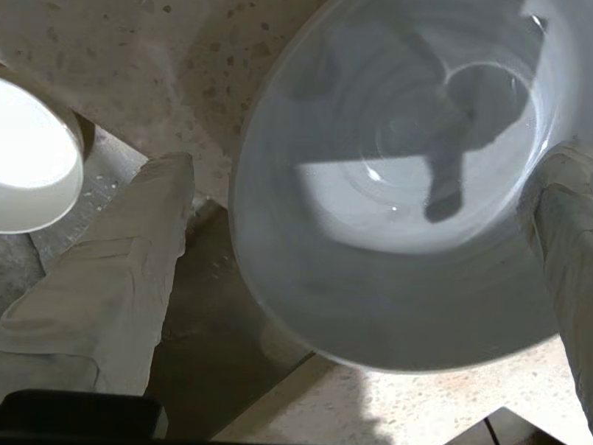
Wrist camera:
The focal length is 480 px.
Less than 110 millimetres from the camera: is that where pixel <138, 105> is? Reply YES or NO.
NO

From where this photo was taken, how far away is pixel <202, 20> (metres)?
I'd say 0.134 metres.

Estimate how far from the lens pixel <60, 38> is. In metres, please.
Roughly 0.133 metres from the viewpoint.

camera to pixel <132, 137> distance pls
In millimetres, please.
It's 151 millimetres away.

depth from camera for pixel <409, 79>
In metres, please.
The camera is 0.152 metres from pixel <409, 79>.

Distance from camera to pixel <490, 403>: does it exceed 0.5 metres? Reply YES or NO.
NO

